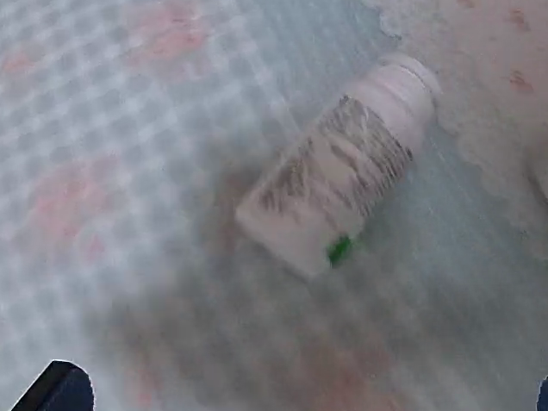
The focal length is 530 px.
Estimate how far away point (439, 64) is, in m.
0.292
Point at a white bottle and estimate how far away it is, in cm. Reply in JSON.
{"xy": [314, 202], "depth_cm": 22.8}
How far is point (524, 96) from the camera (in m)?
0.287
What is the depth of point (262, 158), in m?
0.281
